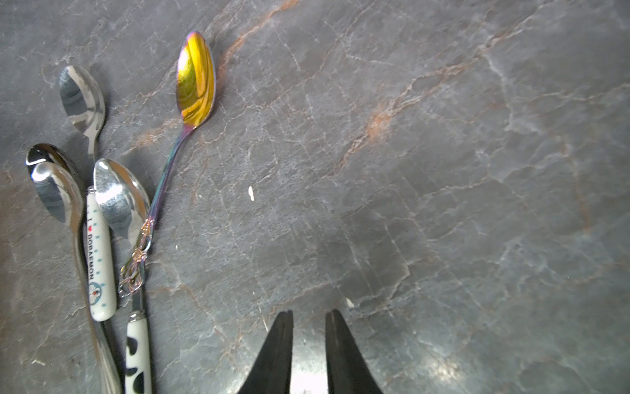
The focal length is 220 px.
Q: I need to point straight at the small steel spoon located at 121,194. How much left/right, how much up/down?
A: 5.0 inches to the left and 0.9 inches up, roughly.
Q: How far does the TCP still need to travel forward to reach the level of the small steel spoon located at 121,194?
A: About 2.7 inches, forward only.
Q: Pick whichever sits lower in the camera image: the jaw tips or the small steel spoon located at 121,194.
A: The jaw tips are lower in the camera image.
